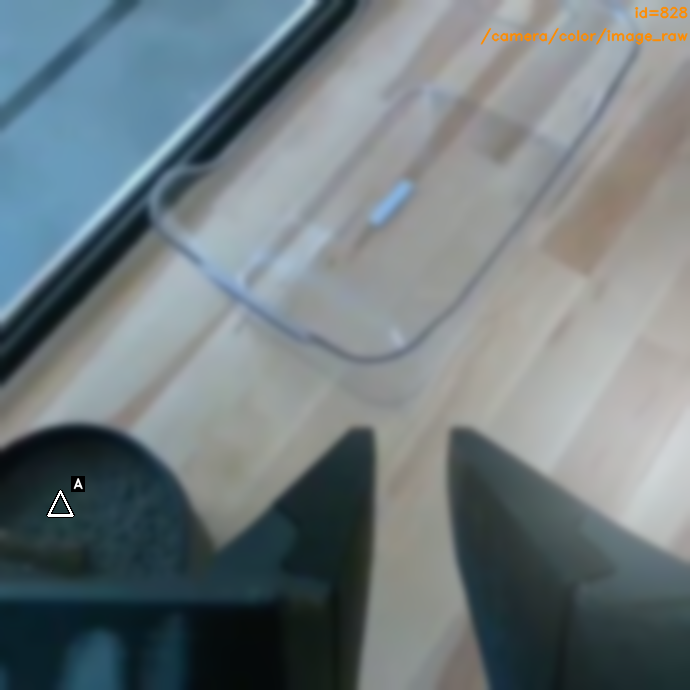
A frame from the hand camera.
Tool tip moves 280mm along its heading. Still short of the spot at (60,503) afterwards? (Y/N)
N
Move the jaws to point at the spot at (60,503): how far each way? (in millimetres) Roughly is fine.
left 154mm, then down 113mm
